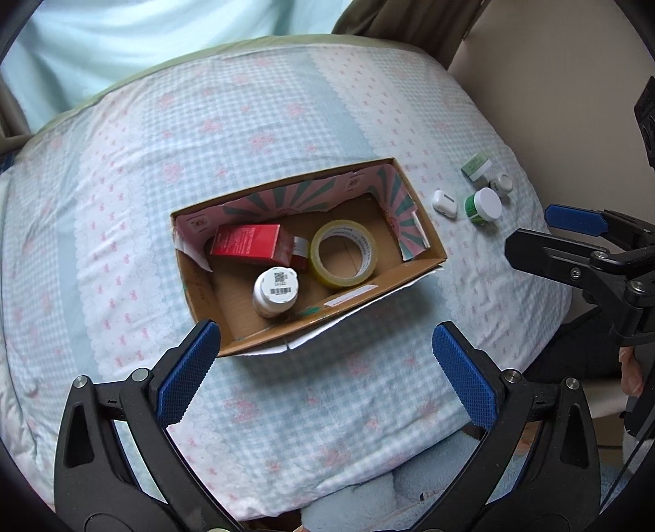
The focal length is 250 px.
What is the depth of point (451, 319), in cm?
39.1
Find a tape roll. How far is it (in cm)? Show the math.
Position in the image: (348, 229)
Edge pixels: (310, 259), (376, 247)
Size in pixels = √((376 - 310)² + (259 - 247)²) = 67 px
Physical size ≈ 9.6 cm
Depth = focal length × physical size / size in pixels = 250 × 9.6 / 67 = 35.8 cm
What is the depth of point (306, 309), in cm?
32.6
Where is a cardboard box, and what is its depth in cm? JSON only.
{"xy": [219, 294], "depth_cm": 32.6}
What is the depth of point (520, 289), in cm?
43.7
